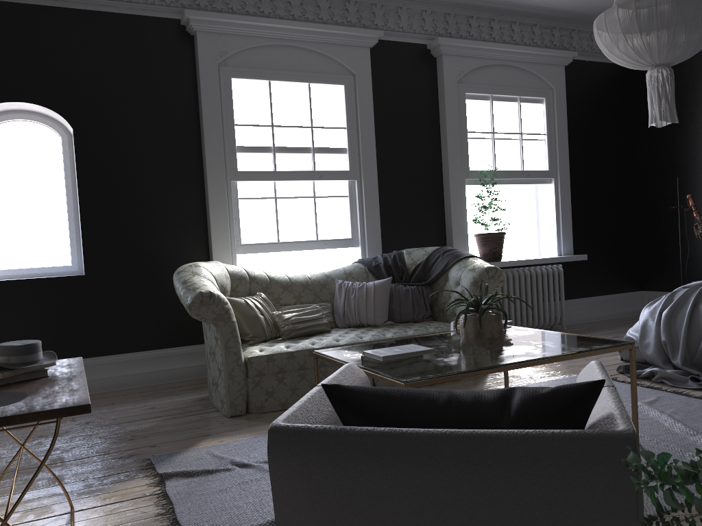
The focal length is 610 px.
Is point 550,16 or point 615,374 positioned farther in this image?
point 550,16

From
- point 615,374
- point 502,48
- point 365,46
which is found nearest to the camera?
point 615,374

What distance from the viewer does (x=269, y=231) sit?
20.3 feet

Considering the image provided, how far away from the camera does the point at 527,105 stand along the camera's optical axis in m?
7.52

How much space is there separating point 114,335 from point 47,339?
55 centimetres

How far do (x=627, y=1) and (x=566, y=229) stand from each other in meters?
4.26

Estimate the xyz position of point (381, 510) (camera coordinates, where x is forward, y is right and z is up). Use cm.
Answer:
(118, 6, -46)

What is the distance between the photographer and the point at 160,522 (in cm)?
271

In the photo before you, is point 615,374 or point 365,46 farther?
point 365,46

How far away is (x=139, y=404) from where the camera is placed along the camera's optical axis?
4.99 metres

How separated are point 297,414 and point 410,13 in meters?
6.42

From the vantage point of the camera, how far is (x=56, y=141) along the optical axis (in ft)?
18.6

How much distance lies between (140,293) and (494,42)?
5.07 meters

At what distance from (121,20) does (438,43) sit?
3.33 m

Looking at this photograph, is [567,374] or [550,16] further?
[550,16]

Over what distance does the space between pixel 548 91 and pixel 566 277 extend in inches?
93.6

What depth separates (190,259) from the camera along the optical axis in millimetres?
5882

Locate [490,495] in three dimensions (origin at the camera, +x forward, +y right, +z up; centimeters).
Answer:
(113, 26, -41)

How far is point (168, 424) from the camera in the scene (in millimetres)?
4324

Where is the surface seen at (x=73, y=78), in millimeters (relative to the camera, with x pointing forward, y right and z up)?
(5429, -2483, 1759)

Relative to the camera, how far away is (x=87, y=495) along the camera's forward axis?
3.08 m

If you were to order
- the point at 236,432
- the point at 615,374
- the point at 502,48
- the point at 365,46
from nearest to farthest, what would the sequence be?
the point at 236,432 → the point at 615,374 → the point at 365,46 → the point at 502,48

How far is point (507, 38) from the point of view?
7.42m
